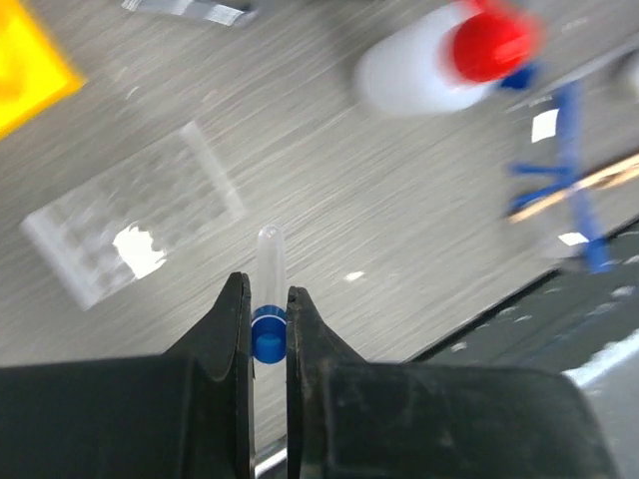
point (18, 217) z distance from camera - 30.0 cm.
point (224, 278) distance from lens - 34.9 cm.
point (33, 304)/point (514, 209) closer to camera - Point (33, 304).
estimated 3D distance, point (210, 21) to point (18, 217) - 20.2 cm.
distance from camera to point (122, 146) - 30.8 cm.
